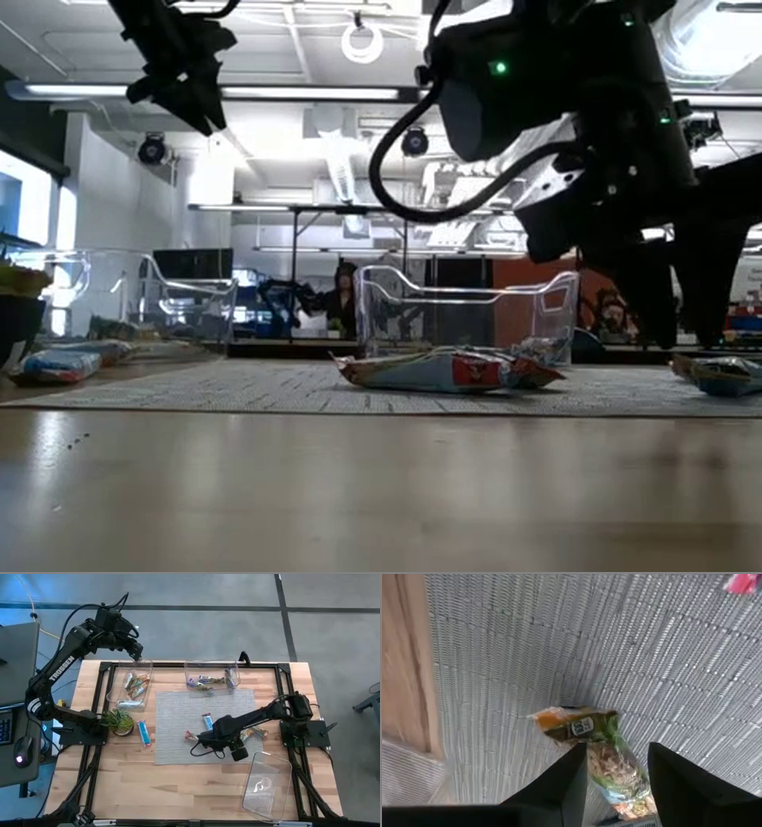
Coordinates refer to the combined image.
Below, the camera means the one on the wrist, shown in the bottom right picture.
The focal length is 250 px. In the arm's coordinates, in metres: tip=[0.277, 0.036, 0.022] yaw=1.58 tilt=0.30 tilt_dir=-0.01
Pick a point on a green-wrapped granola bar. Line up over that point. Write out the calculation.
Green-wrapped granola bar: at (609, 763)
Where the gripper would land: (614, 726)
Error right in the picture ≈ -0.002 m
Error up in the picture ≈ -0.019 m
Picture right, in the arm's axes = (cos(yaw), sin(yaw)) = (cos(1.58), sin(1.58)) = (-0.009, 1.000)
Picture up, in the arm's axes = (-sin(yaw), cos(yaw)) = (-1.000, -0.009)
Move = error right × picture right + error up × picture up = -0.002 × (-0.009, 1.000) + (-0.019) × (-1.000, -0.009) = (0.019, -0.002) m
Goal = tip + move = (0.277, 0.036) + (0.019, -0.002) = (0.296, 0.034) m
Length of the move = √(0.019² + (-0.002)²) = 0.019 m
Lined up before moving (within 0.02 m)? 0.019 < 0.02, so yes
